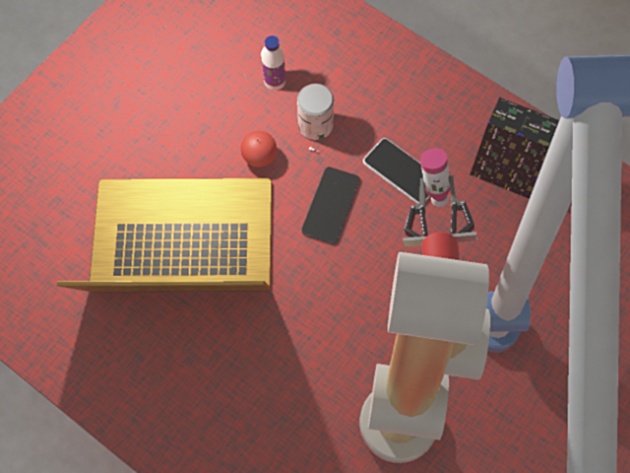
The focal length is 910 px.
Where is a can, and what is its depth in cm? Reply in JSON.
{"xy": [315, 111], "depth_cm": 181.9}
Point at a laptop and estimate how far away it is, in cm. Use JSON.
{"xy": [180, 236], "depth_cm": 182.3}
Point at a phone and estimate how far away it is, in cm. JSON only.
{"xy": [397, 168], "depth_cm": 188.4}
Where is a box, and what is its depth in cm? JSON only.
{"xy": [514, 147], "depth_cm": 171.8}
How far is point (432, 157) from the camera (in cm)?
152.5
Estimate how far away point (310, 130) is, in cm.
188.0
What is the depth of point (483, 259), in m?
1.816
